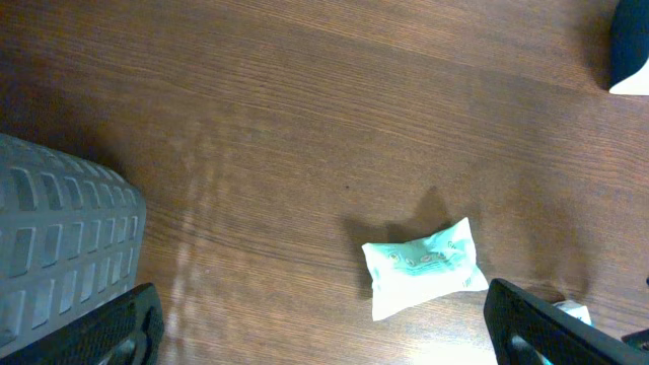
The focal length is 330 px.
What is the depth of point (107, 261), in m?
0.284
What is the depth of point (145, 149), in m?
0.369
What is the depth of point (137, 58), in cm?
37.5
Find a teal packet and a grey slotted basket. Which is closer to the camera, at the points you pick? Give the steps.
Teal packet: at (424, 269), depth ≈ 34.0 cm
Grey slotted basket: at (73, 209), depth ≈ 22.5 cm
Comparison: 22.5 < 34.0
Answer: grey slotted basket
